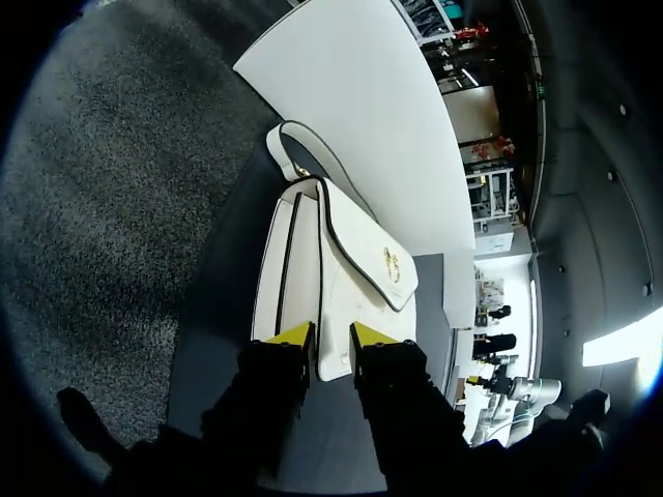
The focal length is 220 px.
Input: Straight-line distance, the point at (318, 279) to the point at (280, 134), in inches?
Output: 5in
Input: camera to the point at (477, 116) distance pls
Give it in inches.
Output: 116in
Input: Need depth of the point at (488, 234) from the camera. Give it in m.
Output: 3.72m
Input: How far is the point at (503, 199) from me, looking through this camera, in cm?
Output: 301cm
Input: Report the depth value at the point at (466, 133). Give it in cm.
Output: 325cm
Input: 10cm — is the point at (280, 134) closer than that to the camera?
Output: no
